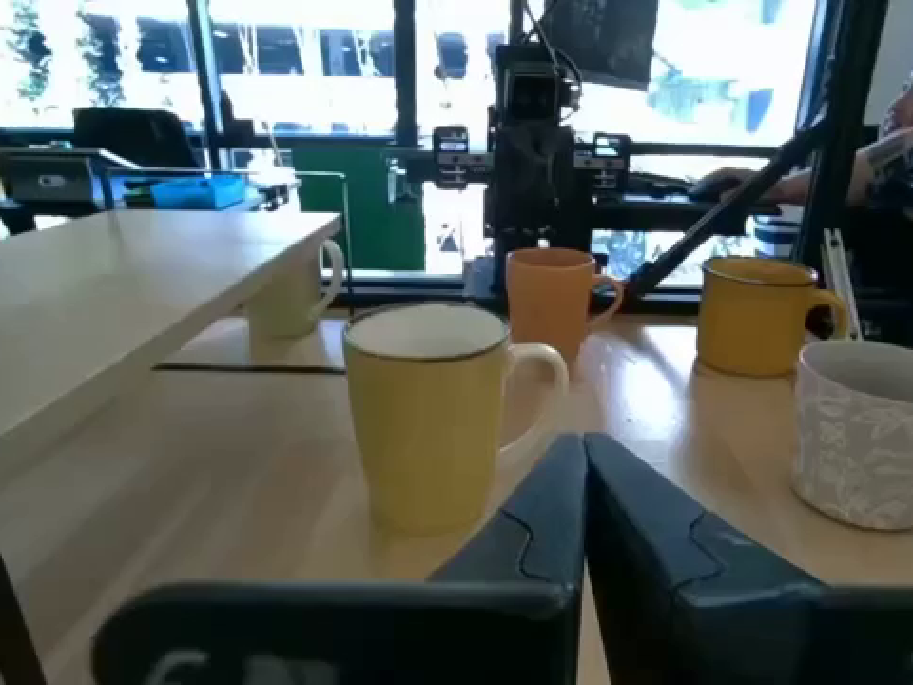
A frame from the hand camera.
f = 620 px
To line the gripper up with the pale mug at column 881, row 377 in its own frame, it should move 0.240 m to the right and 0.109 m down.
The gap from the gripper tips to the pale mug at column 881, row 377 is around 0.398 m.
